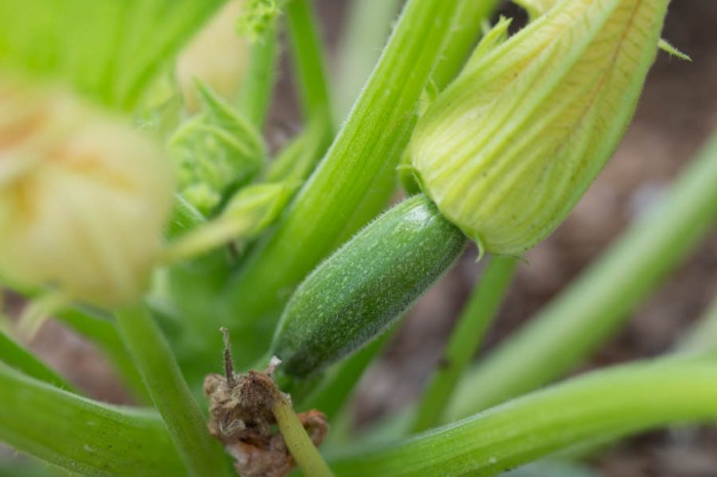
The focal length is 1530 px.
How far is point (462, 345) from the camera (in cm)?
60.4
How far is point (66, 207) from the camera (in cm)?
38.4
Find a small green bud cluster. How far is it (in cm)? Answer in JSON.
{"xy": [215, 153], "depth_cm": 55.0}
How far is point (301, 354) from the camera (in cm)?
52.3
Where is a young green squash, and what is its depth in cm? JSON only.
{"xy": [366, 287], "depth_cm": 49.9}
